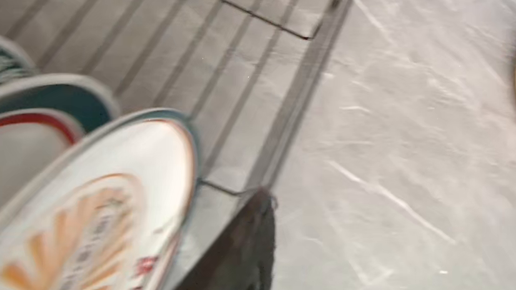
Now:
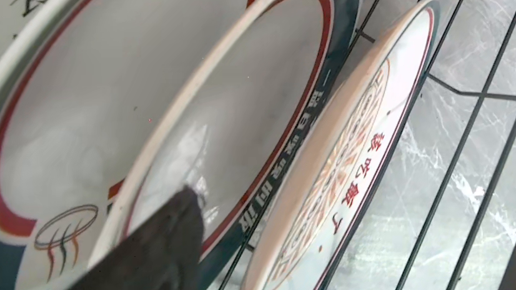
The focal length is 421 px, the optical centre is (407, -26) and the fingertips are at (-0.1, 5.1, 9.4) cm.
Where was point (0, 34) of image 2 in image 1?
out of view
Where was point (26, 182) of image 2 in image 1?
out of view
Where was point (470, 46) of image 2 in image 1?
[260, 144]
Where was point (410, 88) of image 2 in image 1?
[180, 200]
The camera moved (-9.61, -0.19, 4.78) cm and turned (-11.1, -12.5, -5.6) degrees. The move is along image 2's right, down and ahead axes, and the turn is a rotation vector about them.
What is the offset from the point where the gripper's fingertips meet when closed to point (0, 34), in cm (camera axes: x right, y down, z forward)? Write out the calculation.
Same point in image 1: out of view, so can't triangulate
Estimated depth ≈ 17.7 cm
Right of the camera = (x - centre x) × depth / focal length = (0 - 407) × 17.7 / 421 = -17.1 cm
Down from the camera = (y - centre y) × depth / focal length = (34 - (-26)) × 17.7 / 421 = 2.5 cm
From the fingertips = (right, down, depth) - fingertips = (-17.1, 2.5, 17.7) - (-0.1, 5.1, 9.4) = (-17.0, -2.6, 8.3) cm
Is that point where the fingertips would close? no
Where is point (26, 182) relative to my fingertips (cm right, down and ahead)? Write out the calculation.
Same point in image 1: out of view, so can't triangulate
Estimated depth ≈ 15.7 cm
Right of the camera ≈ -14.2 cm
Down from the camera ≈ 7.3 cm
From the fingertips = (right, down, depth) - fingertips = (-14.2, 7.3, 15.7) - (-0.1, 5.1, 9.4) = (-14.1, 2.2, 6.3) cm
Is that point where the fingertips would close? no
